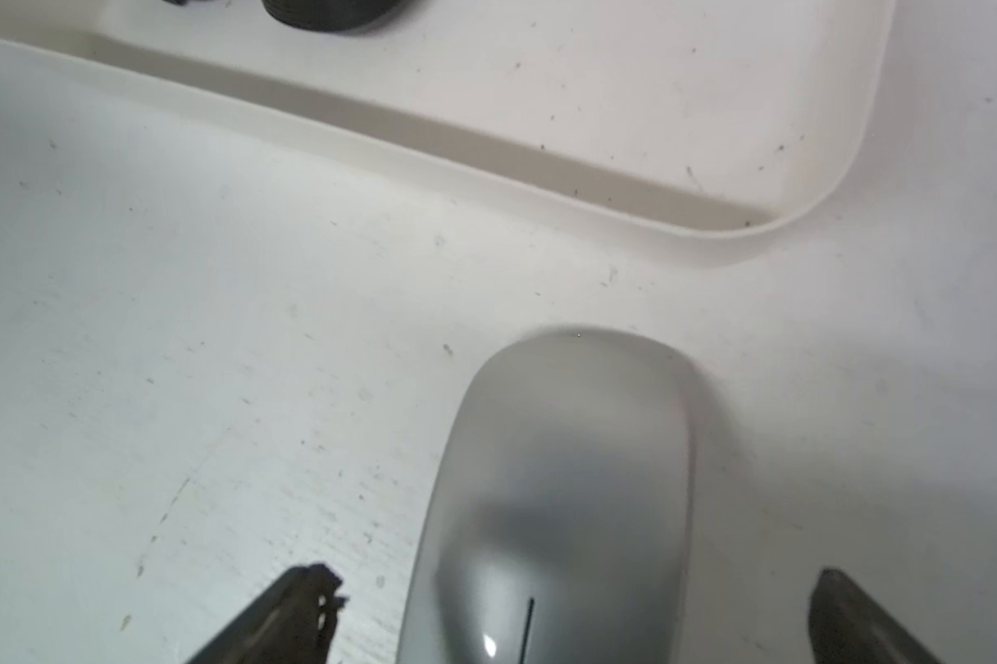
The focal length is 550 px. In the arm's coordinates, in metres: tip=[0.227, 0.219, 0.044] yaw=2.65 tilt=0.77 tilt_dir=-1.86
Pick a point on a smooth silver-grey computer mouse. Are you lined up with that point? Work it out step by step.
Smooth silver-grey computer mouse: pixel (539, 638)
Going straight down, the gripper lands at: (564, 586)
Gap right in the image ≈ -0.005 m
Gap up in the image ≈ -0.008 m
Image right, in the arm's axes = (cos(yaw), sin(yaw)) = (cos(2.65), sin(2.65)) = (-0.882, 0.472)
Image up, in the arm's axes = (-sin(yaw), cos(yaw)) = (-0.472, -0.882)
Move = gap right * image right + gap up * image up = -0.005 * (-0.882, 0.472) + (-0.008) * (-0.472, -0.882) = (0.008, 0.005) m
Goal = tip + move = (0.227, 0.219) + (0.008, 0.005) = (0.235, 0.224) m
Distance to move = sqrt(0.008^2 + 0.005^2) = 0.009 m
Lined up (within 0.02 m)? 0.009 < 0.02, so yes
